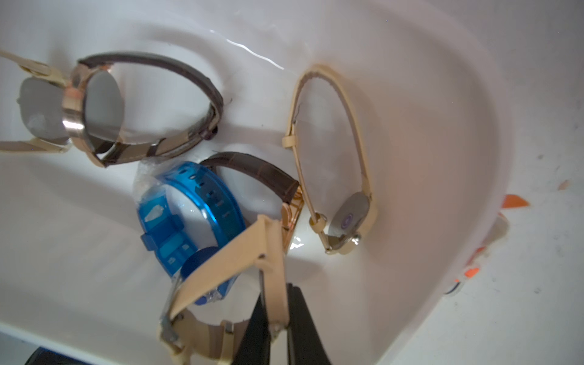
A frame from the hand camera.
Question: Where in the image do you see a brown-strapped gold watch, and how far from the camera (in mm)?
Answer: (x=252, y=167), 107 millimetres

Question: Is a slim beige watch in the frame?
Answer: yes

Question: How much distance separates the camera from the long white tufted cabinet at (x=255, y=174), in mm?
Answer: not found

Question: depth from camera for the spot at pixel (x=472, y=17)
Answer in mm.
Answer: 108

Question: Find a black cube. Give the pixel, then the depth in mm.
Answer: not in the image

